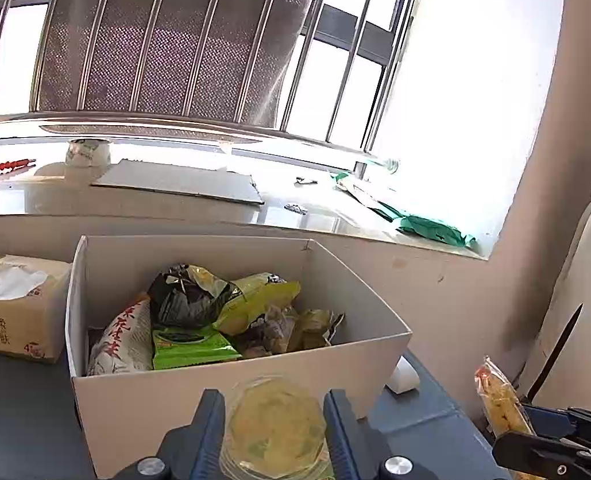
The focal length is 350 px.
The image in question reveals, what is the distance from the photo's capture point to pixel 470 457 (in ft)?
1.042

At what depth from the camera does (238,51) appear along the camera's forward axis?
76.4cm

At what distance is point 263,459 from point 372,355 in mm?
199

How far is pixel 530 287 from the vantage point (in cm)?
84.1

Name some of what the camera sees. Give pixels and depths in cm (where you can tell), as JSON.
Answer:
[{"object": "tissue pack", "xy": [6, 306], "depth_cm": 25.1}, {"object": "windowsill", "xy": [52, 197], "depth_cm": 40.4}, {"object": "small clear jelly cup", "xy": [274, 436]}]

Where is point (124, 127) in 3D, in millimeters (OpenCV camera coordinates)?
(-392, -283, 741)

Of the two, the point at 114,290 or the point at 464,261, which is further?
the point at 464,261

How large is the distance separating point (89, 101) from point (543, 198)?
1080 millimetres

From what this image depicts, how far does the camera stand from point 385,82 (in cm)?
99.4

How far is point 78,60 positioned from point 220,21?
337mm

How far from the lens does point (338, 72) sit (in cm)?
87.5

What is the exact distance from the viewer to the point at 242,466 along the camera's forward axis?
0.348ft

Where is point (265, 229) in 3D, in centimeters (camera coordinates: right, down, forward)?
(-4.1, -1.4, 48.0)

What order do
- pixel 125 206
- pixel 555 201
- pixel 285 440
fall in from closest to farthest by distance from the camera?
pixel 285 440
pixel 125 206
pixel 555 201

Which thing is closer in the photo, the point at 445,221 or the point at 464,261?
the point at 464,261

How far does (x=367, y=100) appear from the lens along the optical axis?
0.999 m

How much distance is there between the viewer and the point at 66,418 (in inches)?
9.27

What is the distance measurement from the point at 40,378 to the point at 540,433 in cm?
43.1
